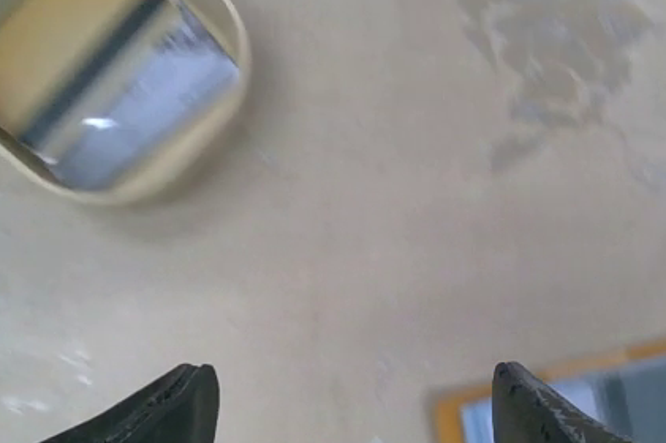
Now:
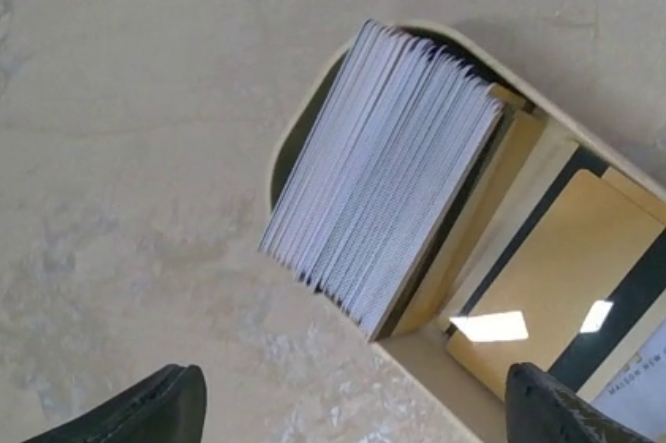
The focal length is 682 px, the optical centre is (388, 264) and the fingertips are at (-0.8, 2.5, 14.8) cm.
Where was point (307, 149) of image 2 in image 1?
out of view
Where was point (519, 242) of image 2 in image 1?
out of view
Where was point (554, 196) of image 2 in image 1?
out of view
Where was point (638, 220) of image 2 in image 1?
out of view
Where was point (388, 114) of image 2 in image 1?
out of view
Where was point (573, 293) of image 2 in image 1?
[70, 25]
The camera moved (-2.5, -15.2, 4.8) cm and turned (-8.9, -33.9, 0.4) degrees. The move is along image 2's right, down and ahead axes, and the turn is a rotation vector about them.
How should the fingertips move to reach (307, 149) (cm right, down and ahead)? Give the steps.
In image 1: out of view, so can't triangulate
Estimated depth ≈ 22.2 cm
Right of the camera = (x - centre x) × depth / focal length = (307 - 388) × 22.2 / 682 = -2.6 cm
Down from the camera = (y - centre y) × depth / focal length = (149 - 264) × 22.2 / 682 = -3.7 cm
From the fingertips = (right, down, depth) - fingertips = (-2.6, -3.7, 22.2) - (-0.8, 2.5, 14.8) = (-1.8, -6.2, 7.4) cm
Between the fingers? no
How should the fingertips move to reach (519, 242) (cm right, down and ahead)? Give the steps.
In image 1: out of view, so can't triangulate
Estimated depth ≈ 24.9 cm
Right of the camera = (x - centre x) × depth / focal length = (519 - 388) × 24.9 / 682 = 4.8 cm
Down from the camera = (y - centre y) × depth / focal length = (242 - 264) × 24.9 / 682 = -0.8 cm
From the fingertips = (right, down, depth) - fingertips = (4.8, -0.8, 24.9) - (-0.8, 2.5, 14.8) = (5.6, -3.3, 10.1) cm
Between the fingers? no
